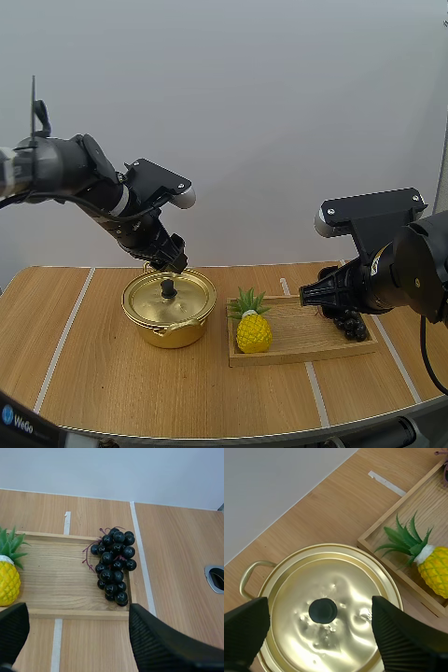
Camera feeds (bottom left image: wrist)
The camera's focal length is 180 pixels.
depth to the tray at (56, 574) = 32.3 cm
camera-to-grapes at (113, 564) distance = 30.8 cm
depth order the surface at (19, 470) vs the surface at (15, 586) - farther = The surface at (19, 470)
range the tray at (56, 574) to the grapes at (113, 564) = 10.6 cm
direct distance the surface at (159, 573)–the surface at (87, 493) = 26.5 cm
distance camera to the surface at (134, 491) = 46.3 cm
